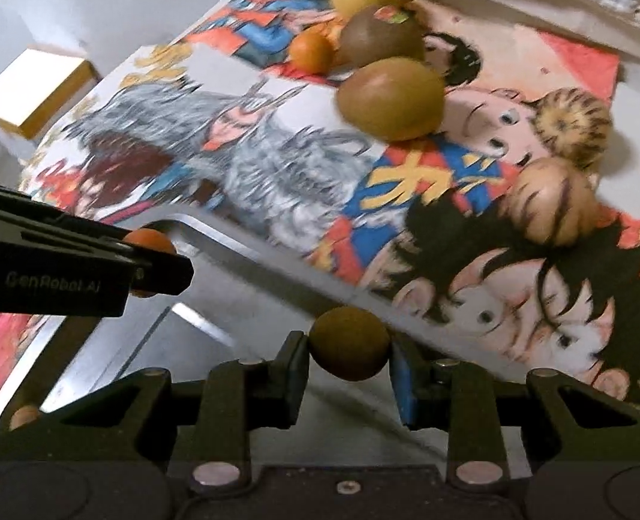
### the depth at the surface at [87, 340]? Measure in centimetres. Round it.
23

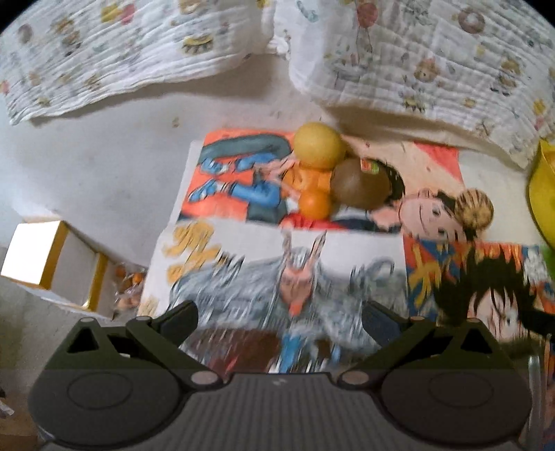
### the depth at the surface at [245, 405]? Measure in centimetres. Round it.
5

